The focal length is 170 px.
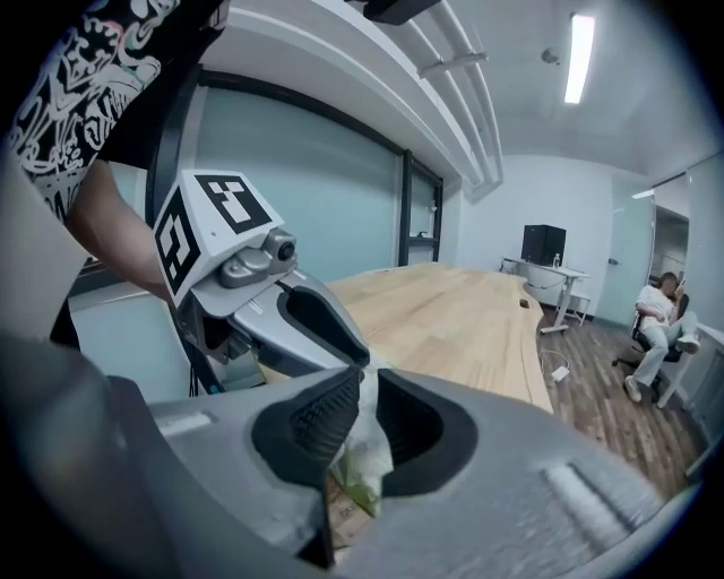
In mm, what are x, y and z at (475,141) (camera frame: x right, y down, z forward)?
(1146, -1499, 1294)

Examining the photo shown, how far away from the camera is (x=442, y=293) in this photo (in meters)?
0.60

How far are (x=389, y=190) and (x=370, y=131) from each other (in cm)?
53.5

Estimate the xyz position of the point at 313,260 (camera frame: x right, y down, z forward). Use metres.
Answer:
(-0.340, -0.157, 1.080)

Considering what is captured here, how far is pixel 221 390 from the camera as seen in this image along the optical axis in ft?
2.29

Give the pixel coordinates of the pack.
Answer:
(360, 468)

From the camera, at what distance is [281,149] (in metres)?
0.75

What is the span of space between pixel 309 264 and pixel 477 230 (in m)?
3.03

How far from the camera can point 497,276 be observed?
94.5 cm

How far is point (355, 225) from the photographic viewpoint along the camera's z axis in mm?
1270

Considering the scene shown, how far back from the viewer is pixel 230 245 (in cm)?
8.0

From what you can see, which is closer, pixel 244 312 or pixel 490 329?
pixel 244 312

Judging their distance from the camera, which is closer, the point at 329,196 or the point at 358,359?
the point at 358,359

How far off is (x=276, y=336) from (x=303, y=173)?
1.09 metres

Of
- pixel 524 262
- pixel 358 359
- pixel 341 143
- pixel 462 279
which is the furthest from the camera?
pixel 524 262

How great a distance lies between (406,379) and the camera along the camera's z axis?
88 mm

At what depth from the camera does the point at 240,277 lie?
96 millimetres

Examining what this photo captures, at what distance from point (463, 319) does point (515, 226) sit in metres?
3.12
